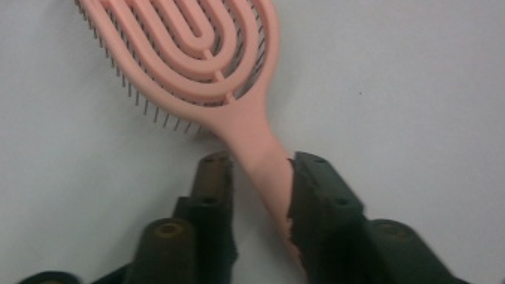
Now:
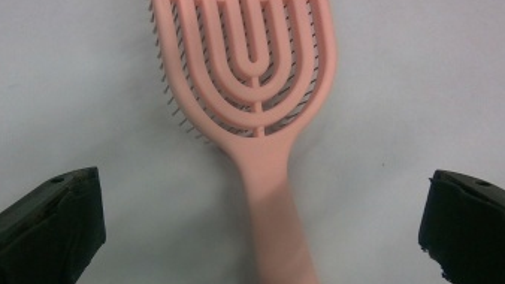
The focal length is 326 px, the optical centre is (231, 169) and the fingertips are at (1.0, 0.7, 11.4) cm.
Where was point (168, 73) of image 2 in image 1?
[125, 73]
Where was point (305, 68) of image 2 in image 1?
[249, 28]
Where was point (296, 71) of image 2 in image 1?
[243, 36]
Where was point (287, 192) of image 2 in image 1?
[277, 143]
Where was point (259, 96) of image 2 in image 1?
[216, 65]
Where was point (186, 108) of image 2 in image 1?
[154, 98]
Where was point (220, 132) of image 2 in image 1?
[192, 109]
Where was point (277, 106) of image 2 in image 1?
[236, 70]
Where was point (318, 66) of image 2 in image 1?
[262, 24]
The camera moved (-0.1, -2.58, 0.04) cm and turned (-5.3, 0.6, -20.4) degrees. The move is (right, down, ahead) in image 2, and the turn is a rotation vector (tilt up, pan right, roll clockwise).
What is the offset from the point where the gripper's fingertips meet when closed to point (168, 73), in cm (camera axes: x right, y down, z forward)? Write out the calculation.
Match in image 1: (125, 73)
Lens distortion: small
Without the rotation = (125, 73) rotated by (5.3, -0.6, 20.4) degrees = (164, 6)
Disparity in y = 6 - 73 = -67 px
Pixels from centre = 6 - 169 = -163 px
Depth = (focal length × move down - pixels from centre × move ahead) / disparity = (326 × (-2.58) - (-163) × 0.04) / (-67) = (-841.08 - (-6.52)) / (-67) = -834.56 / (-67) = 12.5 cm
Right of the camera = (x - centre x) × depth / focal length = (168 - 231) × 12.5 / 326 = -2.4 cm
Down from the camera = (y - centre y) × depth / focal length = (73 - 169) × 12.5 / 326 = -3.7 cm
Offset = (right, down, depth) - fingertips = (-2.4, -3.7, 12.5) - (1.0, 0.7, 11.4) = (-3.4, -4.4, 1.1) cm
Would the fingertips close on that exact spot? no
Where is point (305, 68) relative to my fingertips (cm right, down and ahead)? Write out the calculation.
Match in image 1: (249, 28)
Lens distortion: small
Without the rotation = (249, 28) rotated by (5.3, -0.6, 20.4) degrees = (302, 7)
Disparity in y = 7 - 68 = -61 px
Pixels from centre = 7 - 169 = -162 px
Depth = (focal length × move down - pixels from centre × move ahead) / disparity = (326 × (-2.58) - (-162) × 0.04) / (-61) = (-841.08 - (-6.48)) / (-61) = -834.6 / (-61) = 13.7 cm
Right of the camera = (x - centre x) × depth / focal length = (305 - 231) × 13.7 / 326 = 3.1 cm
Down from the camera = (y - centre y) × depth / focal length = (68 - 169) × 13.7 / 326 = -4.2 cm
Offset = (right, down, depth) - fingertips = (3.1, -4.2, 13.7) - (1.0, 0.7, 11.4) = (2.1, -4.9, 2.3) cm
Would the fingertips close on that exact spot? no
